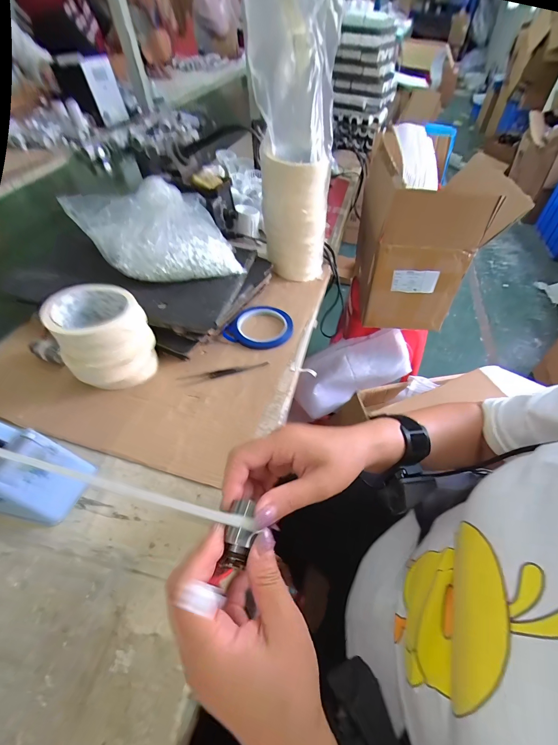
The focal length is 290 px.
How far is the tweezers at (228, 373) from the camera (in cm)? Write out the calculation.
Opposite edges: (178, 381), (269, 363)
True span across the line of sight ≈ 13.7 cm
Span in pixels = √((269 - 178)² + (381 - 363)²) = 93 px
Depth = focal length · true span / span in pixels = 290 · 13.7 / 93 = 42.7 cm
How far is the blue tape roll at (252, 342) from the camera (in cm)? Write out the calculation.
Opposite edges: (222, 331), (293, 331)
True span across the line of sight ≈ 12.0 cm
Span in pixels = 293 - 222 = 71 px
Depth = focal length · true span / span in pixels = 290 · 12.0 / 71 = 49.0 cm
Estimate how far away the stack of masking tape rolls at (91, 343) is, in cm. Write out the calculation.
Opposite edges: (48, 332), (153, 332)
True span across the line of sight ≈ 14.0 cm
Span in pixels = 153 - 48 = 105 px
Depth = focal length · true span / span in pixels = 290 · 14.0 / 105 = 38.7 cm
